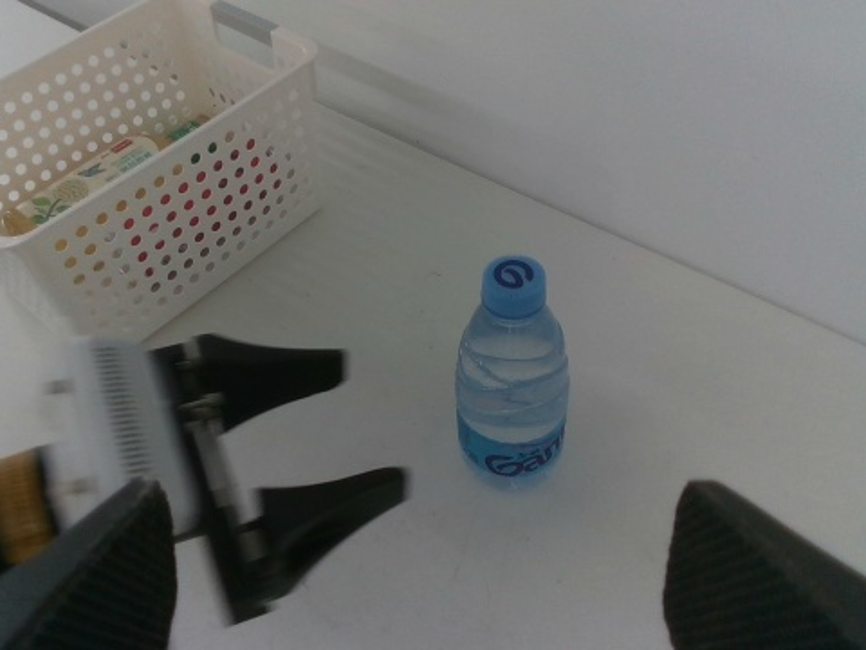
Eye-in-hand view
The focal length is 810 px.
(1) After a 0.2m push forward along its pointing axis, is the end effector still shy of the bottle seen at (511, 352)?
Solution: Yes
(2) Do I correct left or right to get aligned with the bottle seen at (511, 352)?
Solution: Right
